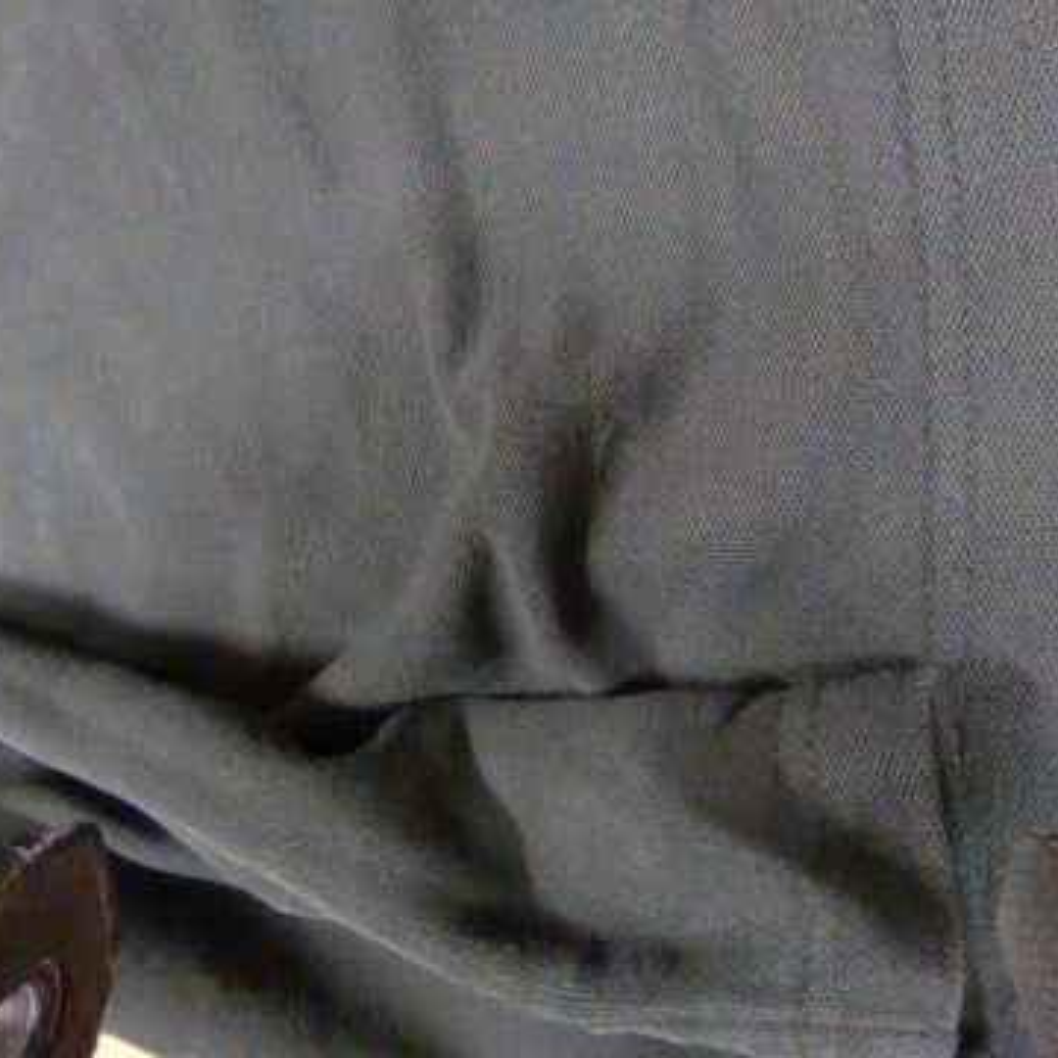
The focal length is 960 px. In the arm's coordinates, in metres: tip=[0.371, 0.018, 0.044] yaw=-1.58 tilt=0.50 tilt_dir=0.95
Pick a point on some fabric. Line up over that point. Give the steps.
Fabric: pixel (371, 421)
Where the gripper would land: (729, 711)
Offset right in the image ≈ -0.065 m
Offset up in the image ≈ 0.042 m
Image right, in the arm's axes = (cos(yaw), sin(yaw)) = (cos(-1.58), sin(-1.58)) = (-0.009, -1.000)
Image up, in the arm's axes = (-sin(yaw), cos(yaw)) = (1.000, -0.009)
Move = offset right * image right + offset up * image up = -0.065 * (-0.009, -1.000) + 0.042 * (1.000, -0.009) = (0.043, 0.065) m
Target = tip + move = (0.371, 0.018) + (0.043, 0.065) = (0.414, 0.083) m
Length of the move = sqrt(0.043^2 + 0.065^2) = 0.078 m
Lined up before the move (within 0.02 m)? 0.078 >= 0.02, so no
